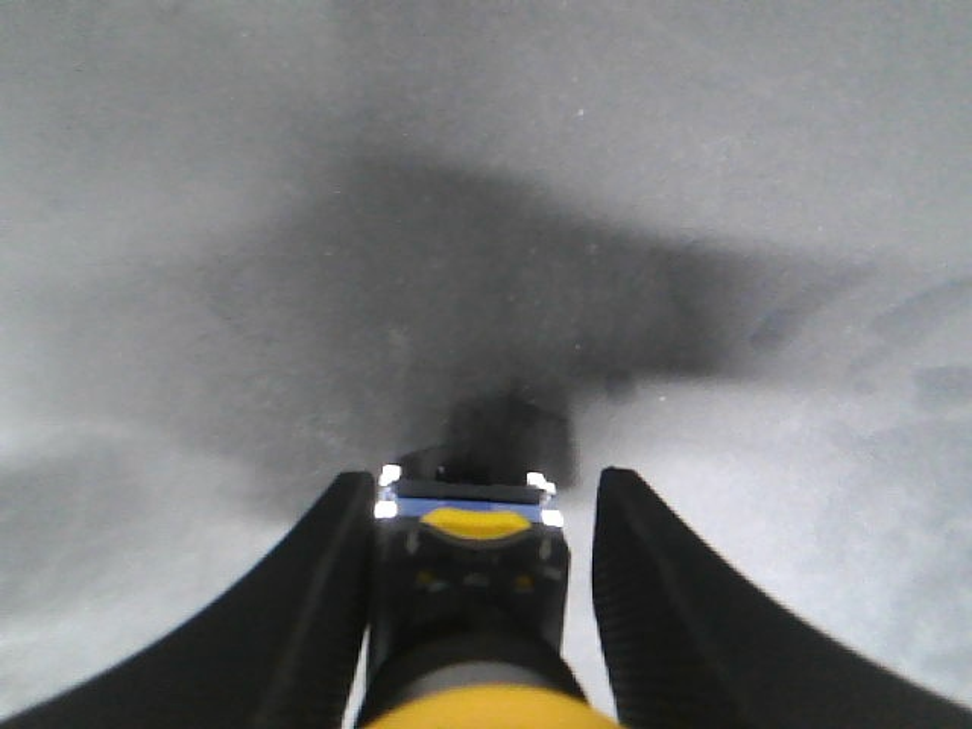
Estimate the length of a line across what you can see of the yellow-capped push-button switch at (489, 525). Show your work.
True span: about 1.5 cm
Endpoints: (421, 520), (527, 528)
Span in pixels = sqrt((527 - 421)^2 + (528 - 520)^2) = 106 px
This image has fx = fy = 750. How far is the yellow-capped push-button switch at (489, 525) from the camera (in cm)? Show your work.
Distance = focal length * true span / span in pixels = 750 * 1.5 / 106 = 10.6 cm
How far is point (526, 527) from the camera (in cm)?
10.8
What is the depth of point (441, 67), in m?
0.137
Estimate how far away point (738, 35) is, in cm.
13.9
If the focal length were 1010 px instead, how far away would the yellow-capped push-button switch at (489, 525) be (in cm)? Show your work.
Distance = focal length * true span / span in pixels = 1010 * 1.5 / 106 = 14.3 cm
